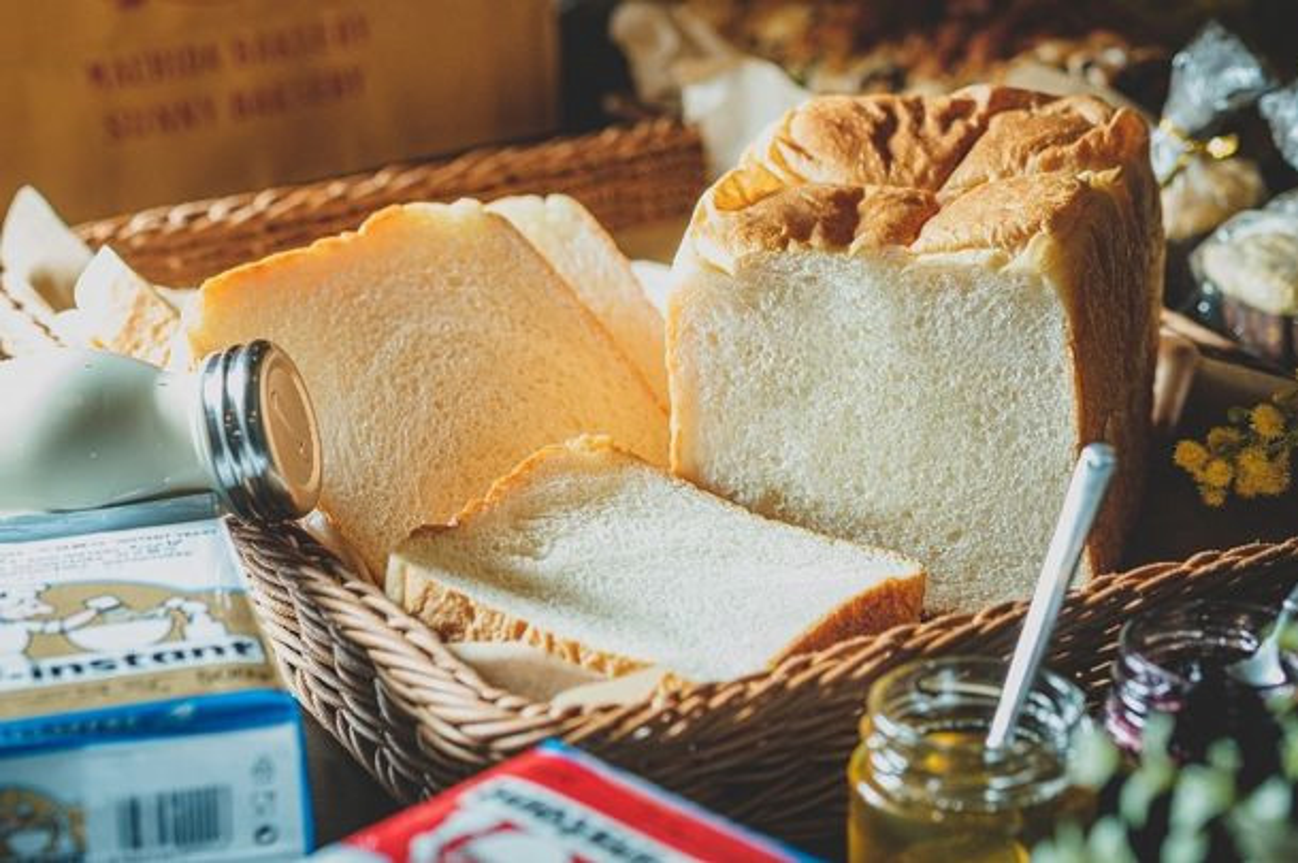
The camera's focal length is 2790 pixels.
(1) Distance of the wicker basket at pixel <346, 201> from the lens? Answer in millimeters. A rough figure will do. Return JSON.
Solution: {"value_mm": 964}
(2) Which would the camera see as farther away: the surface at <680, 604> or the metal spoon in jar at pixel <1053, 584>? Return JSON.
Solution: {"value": "surface at <680, 604>"}
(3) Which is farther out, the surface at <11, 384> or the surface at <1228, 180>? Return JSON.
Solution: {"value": "surface at <1228, 180>"}
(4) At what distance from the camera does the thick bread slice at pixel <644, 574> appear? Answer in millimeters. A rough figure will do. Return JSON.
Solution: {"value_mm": 697}
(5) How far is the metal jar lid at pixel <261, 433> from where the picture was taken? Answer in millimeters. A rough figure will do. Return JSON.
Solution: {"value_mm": 668}
